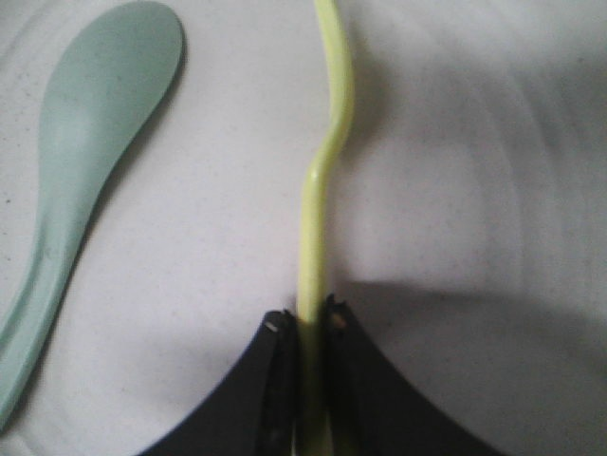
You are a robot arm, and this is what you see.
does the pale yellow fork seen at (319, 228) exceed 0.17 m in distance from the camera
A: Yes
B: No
B
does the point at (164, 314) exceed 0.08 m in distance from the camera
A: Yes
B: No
A
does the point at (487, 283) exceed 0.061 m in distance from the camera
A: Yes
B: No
A
